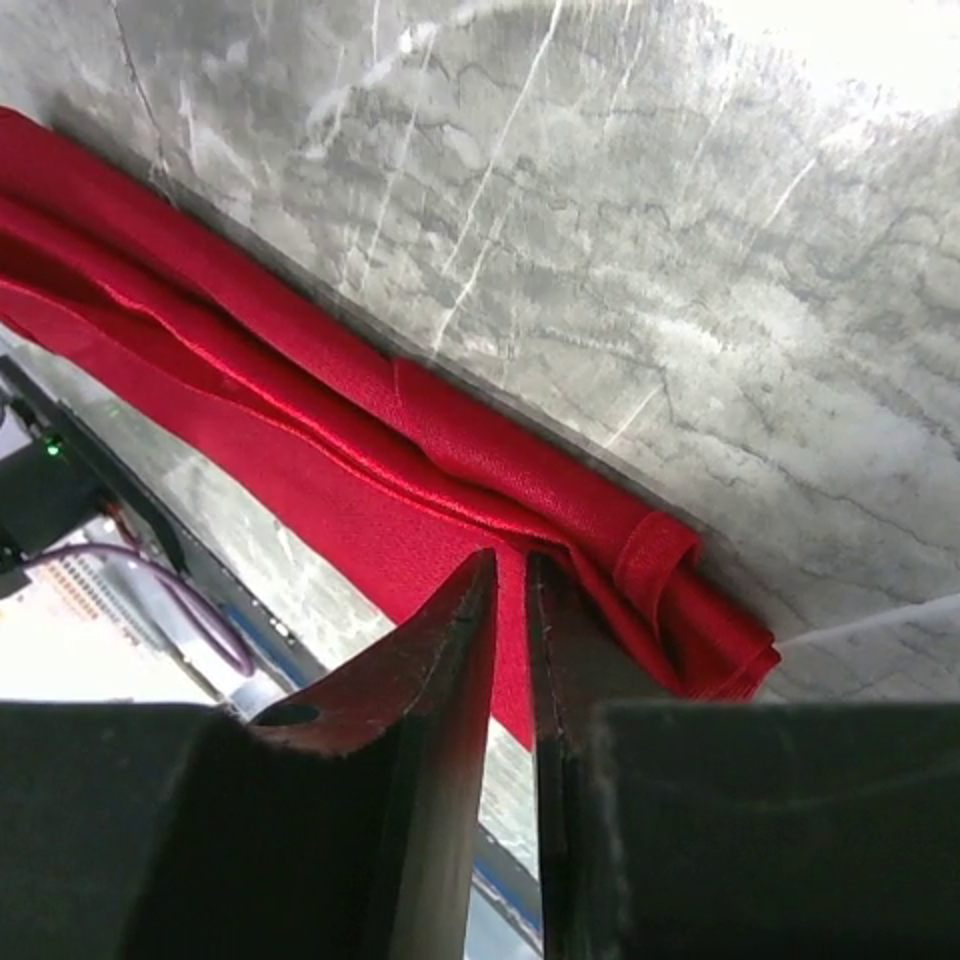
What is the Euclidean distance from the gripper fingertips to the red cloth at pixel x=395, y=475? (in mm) About 29 mm.
